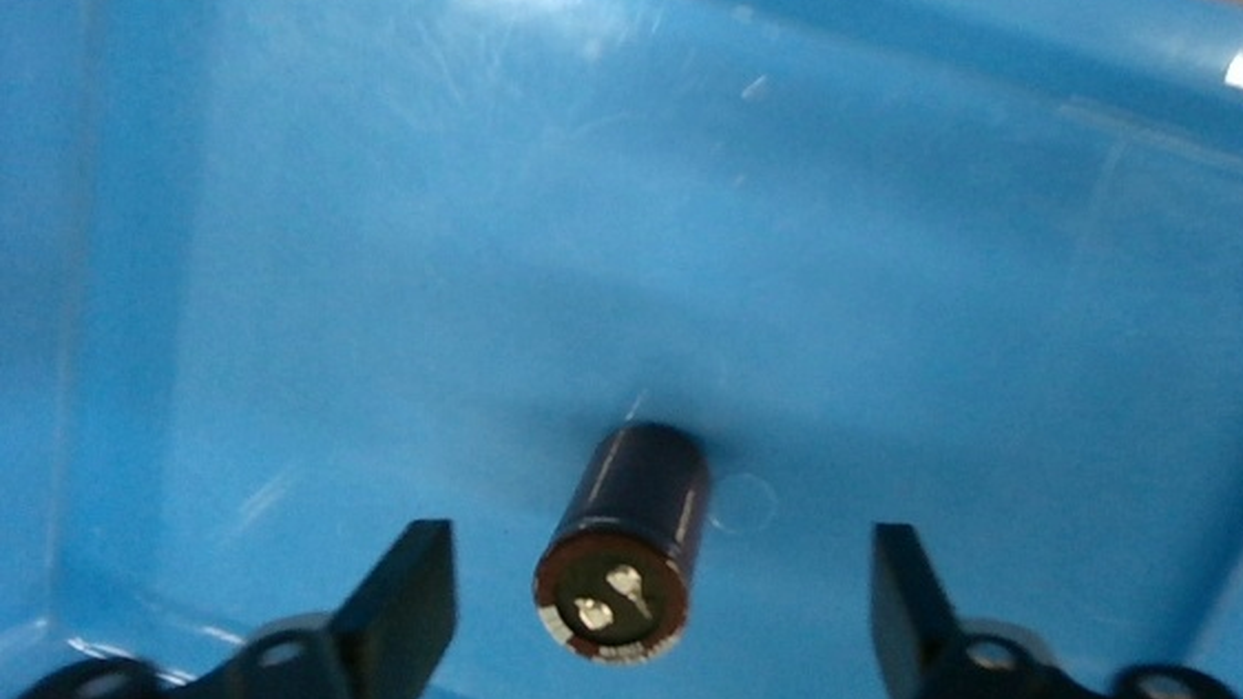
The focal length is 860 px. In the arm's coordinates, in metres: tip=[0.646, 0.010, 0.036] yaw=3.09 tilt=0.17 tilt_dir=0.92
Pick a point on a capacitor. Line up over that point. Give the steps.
Capacitor: pixel (615, 560)
Going straight down, the gripper lands at: (660, 583)
Gap right in the picture ≈ -0.007 m
Gap up in the picture ≈ 0.009 m
Picture right, in the arm's axes = (cos(yaw), sin(yaw)) = (cos(3.09), sin(3.09)) = (-0.999, 0.052)
Picture up, in the arm's axes = (-sin(yaw), cos(yaw)) = (-0.052, -0.999)
Move = gap right × picture right + gap up × picture up = -0.007 × (-0.999, 0.052) + 0.009 × (-0.052, -0.999) = (0.007, -0.009) m
Target = tip + move = (0.646, 0.010) + (0.007, -0.009) = (0.653, 0.001) m
Length of the move = √(0.007² + (-0.009)²) = 0.011 m
Lined up to begin with (within 0.02 m)? 0.011 < 0.02, so yes
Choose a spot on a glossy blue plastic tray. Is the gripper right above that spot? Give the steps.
Glossy blue plastic tray: pixel (458, 122)
Going straight down, the gripper lands at: (660, 583)
Gap right in the picture ≈ -0.047 m
Gap up in the picture ≈ 0.086 m
Picture right, in the arm's axes = (cos(yaw), sin(yaw)) = (cos(3.09), sin(3.09)) = (-0.999, 0.052)
Picture up, in the arm's axes = (-sin(yaw), cos(yaw)) = (-0.052, -0.999)
Move = gap right × picture right + gap up × picture up = -0.047 × (-0.999, 0.052) + 0.086 × (-0.052, -0.999) = (0.042, -0.088) m
Target = tip + move = (0.646, 0.010) + (0.042, -0.088) = (0.688, -0.078) m
Length of the move = √(0.042² + (-0.088)²) = 0.098 m
Lined up (within 0.02 m)? 0.098 ≥ 0.02, so no
